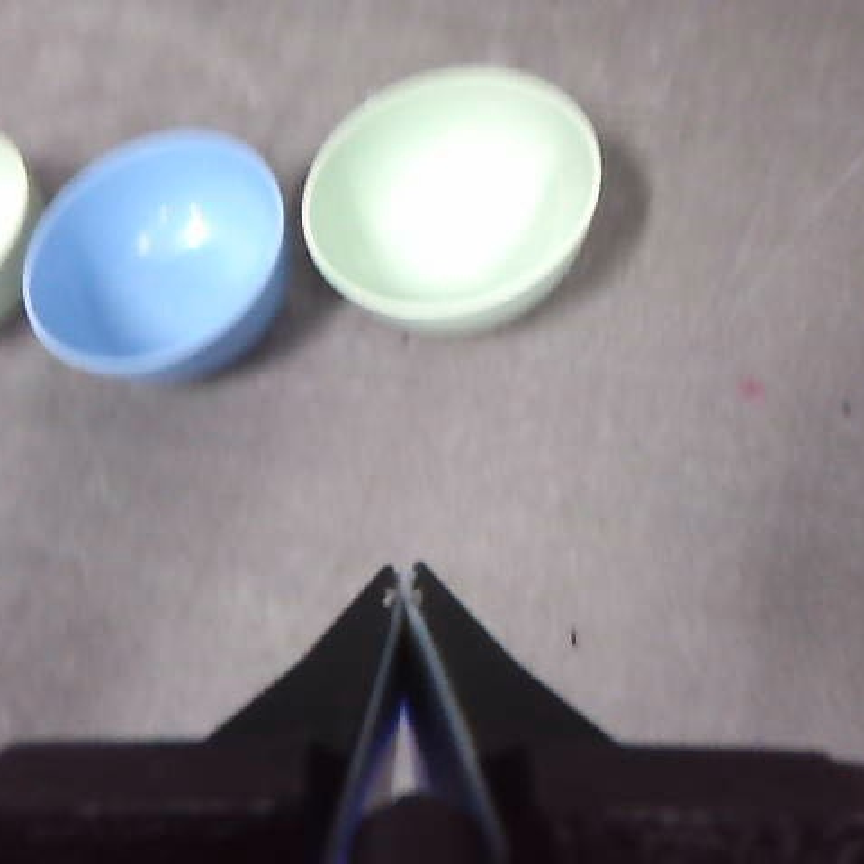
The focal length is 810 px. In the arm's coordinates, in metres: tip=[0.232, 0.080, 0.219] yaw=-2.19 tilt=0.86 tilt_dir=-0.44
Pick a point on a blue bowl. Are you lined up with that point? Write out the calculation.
Blue bowl: at (155, 252)
Where the gripper would land if it went straight down: (507, 737)
Error right in the picture ≈ -0.177 m
Error up in the picture ≈ 0.251 m
Picture right, in the arm's axes = (cos(yaw), sin(yaw)) = (cos(-2.19), sin(-2.19)) = (-0.580, -0.814)
Picture up, in the arm's axes = (-sin(yaw), cos(yaw)) = (0.814, -0.580)
Move = error right × picture right + error up × picture up = -0.177 × (-0.580, -0.814) + 0.251 × (0.814, -0.580) = (0.307, -0.002) m
New position = tip + move = (0.232, 0.080) + (0.307, -0.002) = (0.539, 0.078) m
Distance to move = √(0.307² + (-0.002)²) = 0.307 m
Lined up (within 0.02 m)? 0.307 ≥ 0.02, so no
